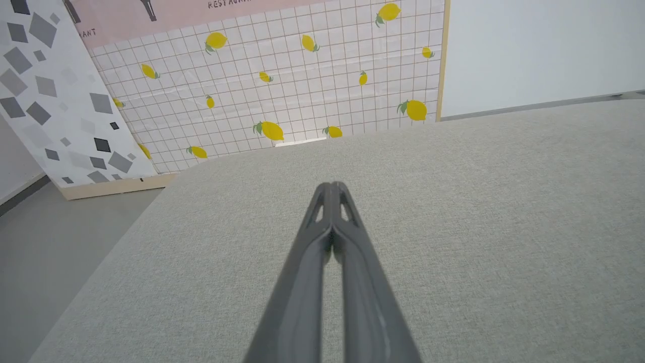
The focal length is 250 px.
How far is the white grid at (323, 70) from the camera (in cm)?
95.5
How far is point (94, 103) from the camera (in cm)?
93.9
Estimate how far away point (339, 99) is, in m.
0.96
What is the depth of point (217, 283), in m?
0.26
